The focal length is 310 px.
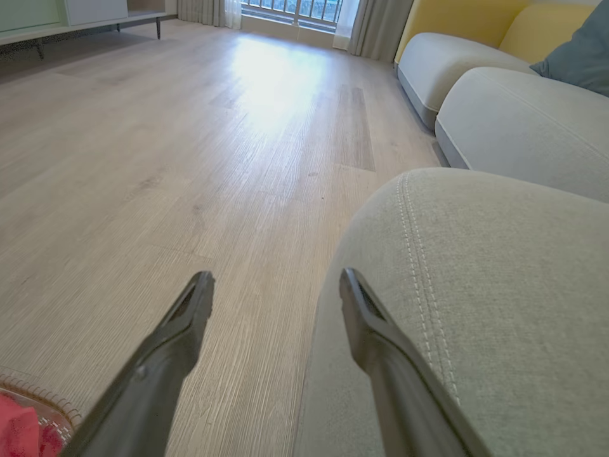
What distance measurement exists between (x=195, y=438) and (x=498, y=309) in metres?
0.396

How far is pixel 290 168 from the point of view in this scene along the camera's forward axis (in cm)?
100.9

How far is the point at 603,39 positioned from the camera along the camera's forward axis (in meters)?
1.170

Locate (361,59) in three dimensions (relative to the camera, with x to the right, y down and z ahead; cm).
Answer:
(49.9, -149.4, 282.0)

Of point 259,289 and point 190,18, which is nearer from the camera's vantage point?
point 259,289

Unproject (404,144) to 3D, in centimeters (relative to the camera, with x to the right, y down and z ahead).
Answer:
(41.7, -35.4, 136.5)

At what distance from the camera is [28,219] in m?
0.605

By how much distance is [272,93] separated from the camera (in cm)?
158.8

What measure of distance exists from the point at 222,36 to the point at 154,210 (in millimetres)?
2459

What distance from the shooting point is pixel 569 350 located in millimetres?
162

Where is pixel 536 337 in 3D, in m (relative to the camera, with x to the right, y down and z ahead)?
(0.117, 0.056, 0.168)

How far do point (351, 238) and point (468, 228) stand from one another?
0.125 m

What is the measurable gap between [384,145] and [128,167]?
972mm

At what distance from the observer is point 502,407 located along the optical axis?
141 millimetres

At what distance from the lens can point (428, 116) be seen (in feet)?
5.010

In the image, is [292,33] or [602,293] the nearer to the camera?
[602,293]

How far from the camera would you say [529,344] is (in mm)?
165

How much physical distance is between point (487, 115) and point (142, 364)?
1192 mm

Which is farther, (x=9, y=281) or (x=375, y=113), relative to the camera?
(x=375, y=113)

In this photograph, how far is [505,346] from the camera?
16.5cm

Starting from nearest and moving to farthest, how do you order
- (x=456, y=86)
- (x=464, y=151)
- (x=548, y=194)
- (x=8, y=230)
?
(x=548, y=194) → (x=8, y=230) → (x=464, y=151) → (x=456, y=86)

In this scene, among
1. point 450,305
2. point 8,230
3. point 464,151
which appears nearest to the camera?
point 450,305

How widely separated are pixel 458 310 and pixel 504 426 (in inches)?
2.49
